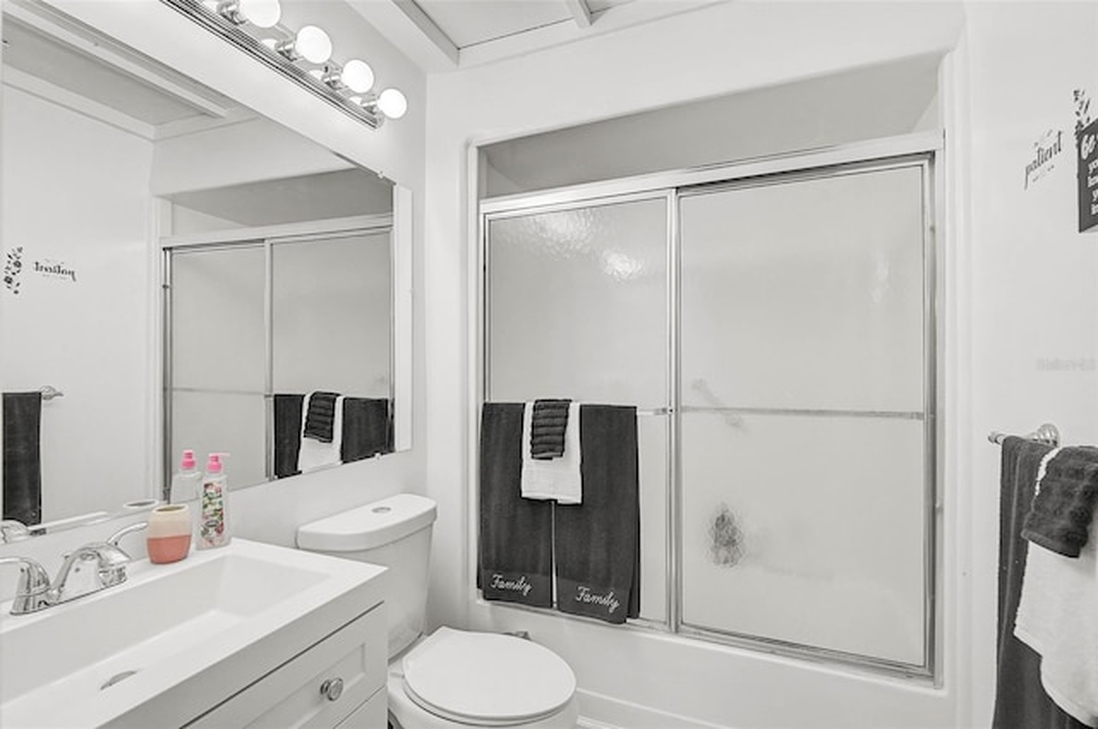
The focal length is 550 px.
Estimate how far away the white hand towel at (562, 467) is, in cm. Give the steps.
Opposite edges: (570, 401), (569, 504)
Actual size ≈ 35.6 cm
Size in the image = √((570 − 569)² + (504 − 401)²) = 103 px
Distance from the camera = focal length × actual size / size in the image = 550 × 35.6 / 103 = 190.1 cm
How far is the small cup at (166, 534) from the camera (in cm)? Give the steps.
Opposite edges: (169, 504), (169, 564)
Actual size ≈ 12.7 cm
Size in the image = 564 − 504 = 60 px
Distance from the camera = focal length × actual size / size in the image = 550 × 12.7 / 60 = 116.4 cm
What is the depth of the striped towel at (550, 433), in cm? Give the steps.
Opposite edges: (552, 399), (544, 460)
Actual size ≈ 21.5 cm
Size in the image = √((552 − 544)² + (460 − 399)²) = 62 px
Distance from the camera = focal length × actual size / size in the image = 550 × 21.5 / 62 = 190.7 cm
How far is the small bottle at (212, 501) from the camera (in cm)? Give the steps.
Opposite edges: (213, 452), (213, 548)
Actual size ≈ 22.2 cm
Size in the image = 548 − 452 = 96 px
Distance from the camera = focal length × actual size / size in the image = 550 × 22.2 / 96 = 127.2 cm
